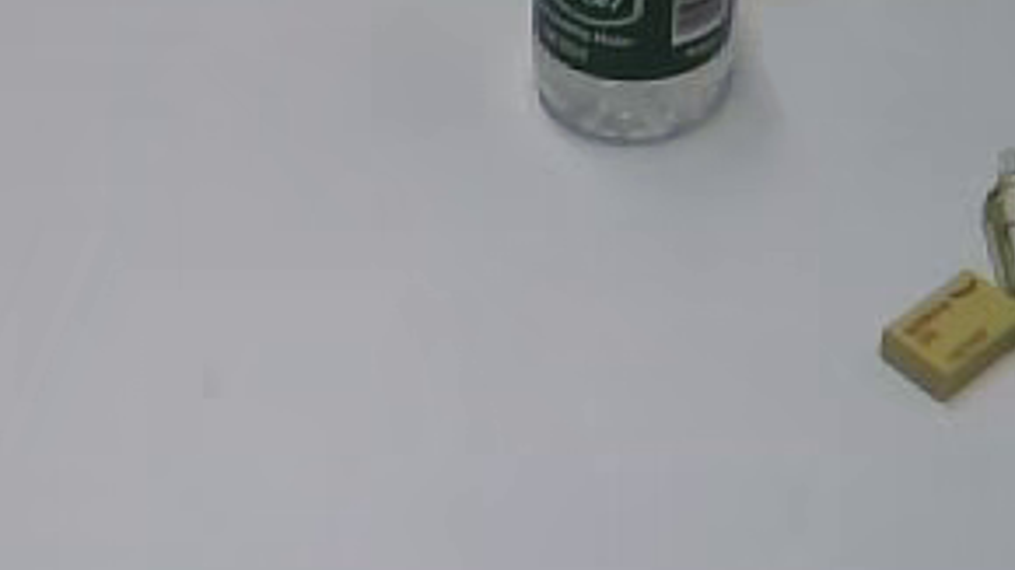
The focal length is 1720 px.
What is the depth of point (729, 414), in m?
0.436
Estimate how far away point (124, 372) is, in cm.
45.8
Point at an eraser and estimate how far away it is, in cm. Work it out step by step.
Location: (943, 344)
Opposite edges: (927, 299), (981, 368)
Size in the image = sqrt((981 - 927)**2 + (368 - 299)**2) = 88 px
Physical size ~ 2.2 cm
Distance from the camera = focal length * physical size / size in the image = 1720 * 2.2 / 88 = 43.0 cm
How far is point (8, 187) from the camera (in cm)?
50.9
